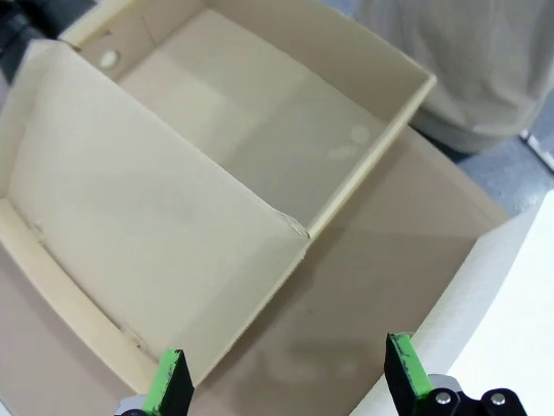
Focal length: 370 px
1. Is the spot at pixel (x=394, y=237) or the spot at pixel (x=184, y=118) the nearer one?
The spot at pixel (x=394, y=237).
2. Tell me the distance from the camera to the spot at pixel (x=393, y=257). (Unit: cm) Round it.
36cm.
3. the depth at the spot at pixel (x=302, y=397)? (Unit: cm) Round it.
34cm.
4. How far into the scene is the spot at pixel (x=475, y=213), counting from the camera? (Unit: cm) Round it.
37cm.
5. Straight-line distance, the spot at pixel (x=184, y=118) to the spot at pixel (x=302, y=397)? (Unit: cm) Round it.
34cm.
6. From the camera, how far is the spot at pixel (x=328, y=300)? (Unit: cm) Round it.
36cm.
